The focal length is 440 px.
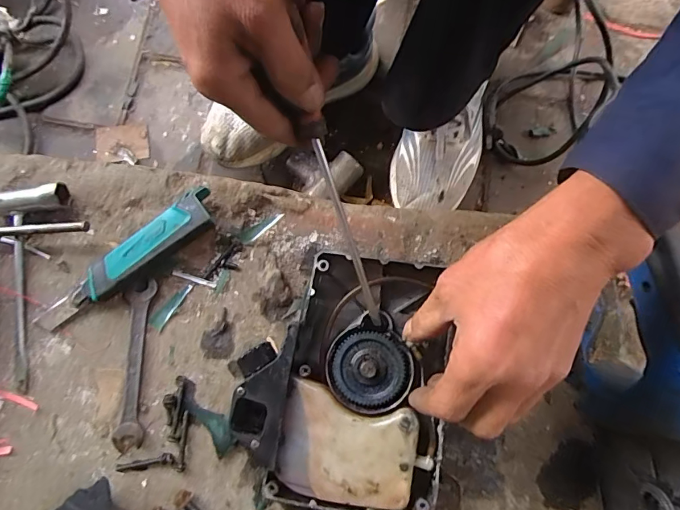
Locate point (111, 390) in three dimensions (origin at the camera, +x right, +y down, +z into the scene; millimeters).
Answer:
(-198, 117, 371)

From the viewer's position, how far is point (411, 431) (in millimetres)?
323

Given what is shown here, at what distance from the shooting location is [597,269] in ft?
0.807

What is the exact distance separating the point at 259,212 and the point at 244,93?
0.587 feet

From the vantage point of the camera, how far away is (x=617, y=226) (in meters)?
0.238

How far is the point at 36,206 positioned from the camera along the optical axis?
0.385m

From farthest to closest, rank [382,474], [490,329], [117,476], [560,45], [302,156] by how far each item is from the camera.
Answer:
1. [560,45]
2. [302,156]
3. [117,476]
4. [382,474]
5. [490,329]

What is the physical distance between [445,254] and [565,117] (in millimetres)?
346

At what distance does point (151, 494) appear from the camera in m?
0.361

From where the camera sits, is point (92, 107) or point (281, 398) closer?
point (281, 398)

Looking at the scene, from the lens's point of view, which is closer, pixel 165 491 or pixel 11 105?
pixel 165 491

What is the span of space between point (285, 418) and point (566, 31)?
64.5 centimetres

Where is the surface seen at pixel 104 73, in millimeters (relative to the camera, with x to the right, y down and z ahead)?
(-338, -260, 615)

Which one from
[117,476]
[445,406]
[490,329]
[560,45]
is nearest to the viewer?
[490,329]

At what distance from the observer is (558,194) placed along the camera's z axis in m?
0.251

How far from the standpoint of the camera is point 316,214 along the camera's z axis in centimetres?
43.0

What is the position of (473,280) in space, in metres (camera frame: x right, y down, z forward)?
(0.076, 0.015, 0.259)

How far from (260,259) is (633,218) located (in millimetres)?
282

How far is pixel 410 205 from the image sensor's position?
1.815 feet

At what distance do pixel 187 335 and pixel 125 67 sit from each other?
0.445 meters

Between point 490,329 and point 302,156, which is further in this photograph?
point 302,156

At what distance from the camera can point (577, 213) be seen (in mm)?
239

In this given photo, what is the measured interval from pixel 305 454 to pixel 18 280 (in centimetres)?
29.6
